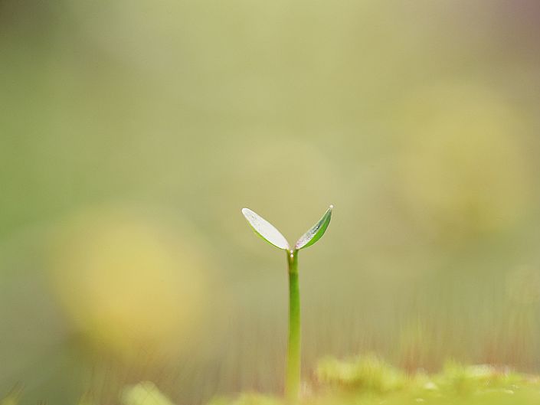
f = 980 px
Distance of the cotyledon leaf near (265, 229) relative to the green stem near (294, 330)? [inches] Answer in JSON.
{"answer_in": 0.7}

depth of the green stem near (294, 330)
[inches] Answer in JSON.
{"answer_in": 6.3}

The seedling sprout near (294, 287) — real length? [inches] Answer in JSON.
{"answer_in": 1.2}

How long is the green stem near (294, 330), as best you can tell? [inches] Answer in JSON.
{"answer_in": 1.0}

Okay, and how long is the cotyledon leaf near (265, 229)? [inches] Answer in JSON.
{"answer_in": 0.4}

